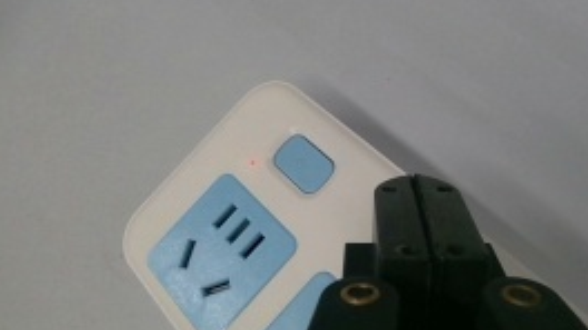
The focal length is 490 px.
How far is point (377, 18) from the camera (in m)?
0.178
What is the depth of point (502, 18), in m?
0.163
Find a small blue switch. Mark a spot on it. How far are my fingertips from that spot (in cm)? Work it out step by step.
Where the fingertips would meet: pixel (400, 206), depth ≈ 11.2 cm
Small blue switch: pixel (301, 161), depth ≈ 13.2 cm
Forward = object depth - fingertip depth = 13.2 - 11.2 = 2.0 cm
Right of the fingertips ≈ -2.5 cm
Down from the fingertips ≈ -1.1 cm
Distance = √(forward² + right² + down²) = √(2.0² + (-2.5)² + (-1.1)²) = 3.4 cm
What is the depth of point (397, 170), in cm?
12.3
